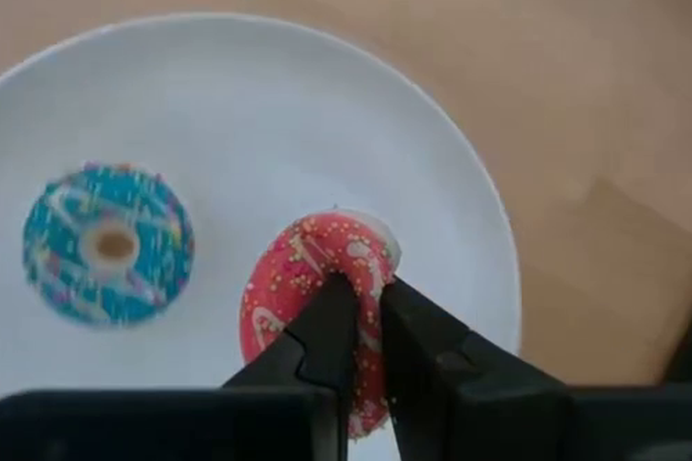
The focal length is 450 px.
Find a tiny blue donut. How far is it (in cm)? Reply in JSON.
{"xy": [108, 231], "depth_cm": 13.4}
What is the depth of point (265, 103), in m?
0.143
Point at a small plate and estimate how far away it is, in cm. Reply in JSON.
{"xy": [284, 130], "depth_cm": 14.5}
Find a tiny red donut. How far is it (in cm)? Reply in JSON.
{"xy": [337, 241], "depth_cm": 10.2}
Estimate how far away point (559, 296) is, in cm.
19.7
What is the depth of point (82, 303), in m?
0.135
